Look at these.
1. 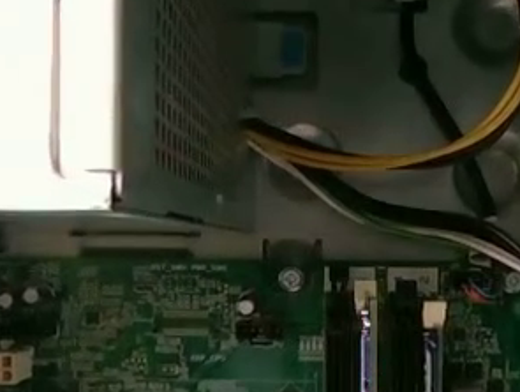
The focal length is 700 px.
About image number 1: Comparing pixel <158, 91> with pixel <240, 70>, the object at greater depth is pixel <240, 70>.
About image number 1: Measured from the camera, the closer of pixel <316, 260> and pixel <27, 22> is pixel <27, 22>.
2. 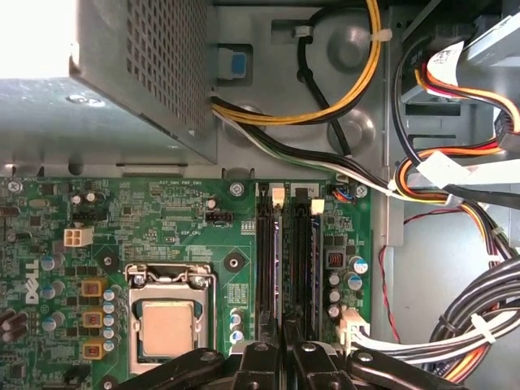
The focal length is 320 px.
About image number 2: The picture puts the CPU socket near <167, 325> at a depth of 0.185 m.
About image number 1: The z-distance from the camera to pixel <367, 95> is 0.240 m.
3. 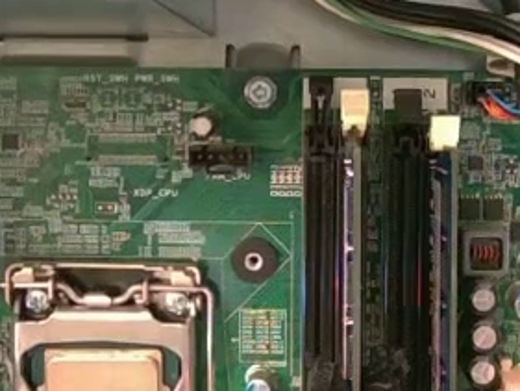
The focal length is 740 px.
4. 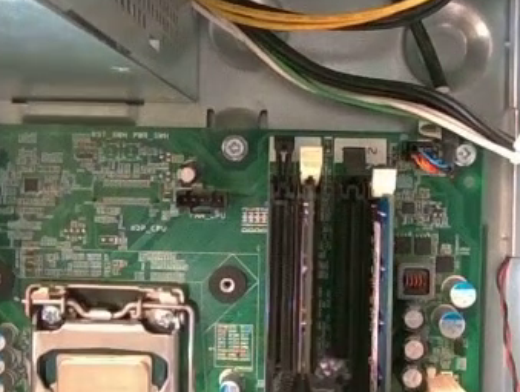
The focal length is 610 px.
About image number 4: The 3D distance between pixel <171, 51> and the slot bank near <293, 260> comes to 0.075 m.
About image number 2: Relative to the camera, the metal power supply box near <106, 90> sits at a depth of 0.058 m.
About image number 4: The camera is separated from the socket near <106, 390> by 0.192 m.
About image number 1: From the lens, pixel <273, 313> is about 0.227 m away.
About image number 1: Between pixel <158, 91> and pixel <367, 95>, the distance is 0.140 m.
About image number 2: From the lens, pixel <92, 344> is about 0.183 m away.
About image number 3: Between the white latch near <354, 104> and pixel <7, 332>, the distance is 0.107 m.
